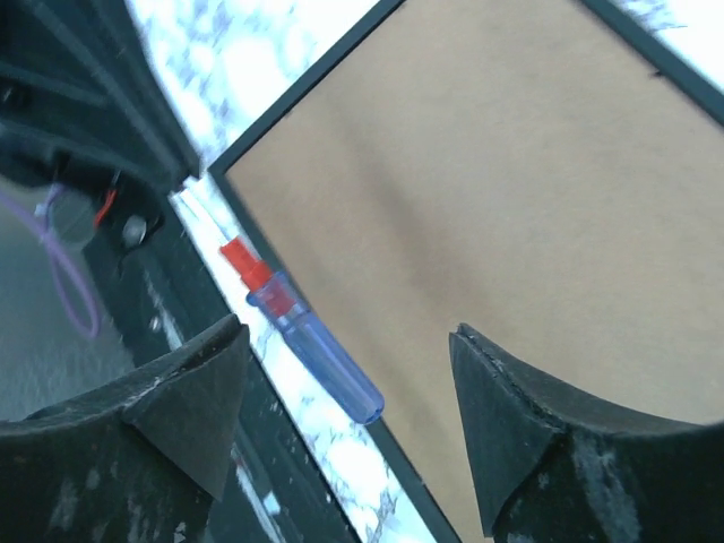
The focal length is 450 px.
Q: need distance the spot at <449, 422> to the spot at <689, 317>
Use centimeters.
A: 17.3cm
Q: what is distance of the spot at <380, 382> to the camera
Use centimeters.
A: 34.8cm
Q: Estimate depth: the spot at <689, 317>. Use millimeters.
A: 280mm
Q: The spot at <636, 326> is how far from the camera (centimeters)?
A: 29.0cm
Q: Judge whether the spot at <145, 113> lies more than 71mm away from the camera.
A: yes
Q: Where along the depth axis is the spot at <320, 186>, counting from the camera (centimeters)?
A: 38.5cm
